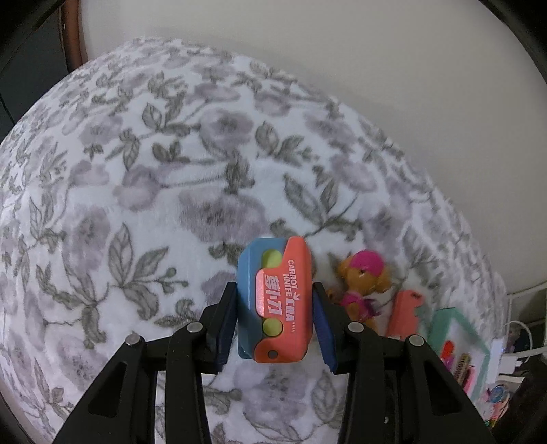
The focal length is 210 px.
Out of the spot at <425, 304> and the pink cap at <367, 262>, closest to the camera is the pink cap at <367, 262>.
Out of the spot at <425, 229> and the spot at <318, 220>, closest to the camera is the spot at <318, 220>.
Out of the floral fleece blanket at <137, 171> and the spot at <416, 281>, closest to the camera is the floral fleece blanket at <137, 171>.
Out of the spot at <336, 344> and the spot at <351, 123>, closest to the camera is the spot at <336, 344>.
